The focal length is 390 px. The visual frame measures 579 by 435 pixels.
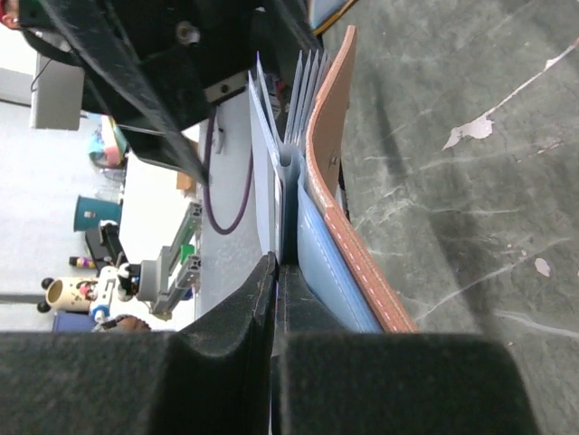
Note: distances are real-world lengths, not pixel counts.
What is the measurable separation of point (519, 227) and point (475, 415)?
0.582 feet

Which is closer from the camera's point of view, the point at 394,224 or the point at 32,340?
the point at 32,340

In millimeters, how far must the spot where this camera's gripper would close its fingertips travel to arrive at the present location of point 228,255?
474

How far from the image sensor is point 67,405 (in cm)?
3.0

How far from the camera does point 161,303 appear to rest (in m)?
1.012

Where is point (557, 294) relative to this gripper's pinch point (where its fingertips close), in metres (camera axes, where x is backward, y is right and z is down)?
(-0.011, 0.115, 0.014)

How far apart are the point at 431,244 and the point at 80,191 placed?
9.831 ft

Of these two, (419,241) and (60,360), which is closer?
(60,360)

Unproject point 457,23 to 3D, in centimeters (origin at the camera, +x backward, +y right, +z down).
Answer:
(-23.3, 10.1, -11.7)

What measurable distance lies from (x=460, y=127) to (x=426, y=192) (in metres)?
0.042

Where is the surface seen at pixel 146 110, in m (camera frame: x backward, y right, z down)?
(-0.207, -0.075, -0.056)

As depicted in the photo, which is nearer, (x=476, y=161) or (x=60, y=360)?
(x=60, y=360)

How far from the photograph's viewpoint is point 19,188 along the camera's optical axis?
2.610 meters

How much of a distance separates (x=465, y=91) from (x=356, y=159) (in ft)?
0.357

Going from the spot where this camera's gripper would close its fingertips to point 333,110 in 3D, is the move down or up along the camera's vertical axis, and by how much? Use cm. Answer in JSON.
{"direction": "up", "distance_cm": 5.3}

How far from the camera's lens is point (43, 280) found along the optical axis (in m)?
2.413

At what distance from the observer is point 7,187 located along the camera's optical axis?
2.579 meters

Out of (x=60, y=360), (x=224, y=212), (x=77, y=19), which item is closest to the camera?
(x=60, y=360)

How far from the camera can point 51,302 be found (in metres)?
2.222

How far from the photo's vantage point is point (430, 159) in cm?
23.9

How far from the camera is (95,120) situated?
3010mm

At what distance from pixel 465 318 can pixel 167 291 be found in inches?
34.85

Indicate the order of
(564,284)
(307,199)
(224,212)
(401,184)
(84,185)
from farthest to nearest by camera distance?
(84,185) > (224,212) > (401,184) > (564,284) > (307,199)

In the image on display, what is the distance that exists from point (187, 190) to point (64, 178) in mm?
853

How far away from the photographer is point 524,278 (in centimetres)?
17.5

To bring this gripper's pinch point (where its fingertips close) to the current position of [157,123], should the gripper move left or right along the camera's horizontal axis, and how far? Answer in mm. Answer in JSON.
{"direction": "left", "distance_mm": 66}

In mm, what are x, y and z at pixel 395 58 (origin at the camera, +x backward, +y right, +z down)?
(-284, 78, -116)
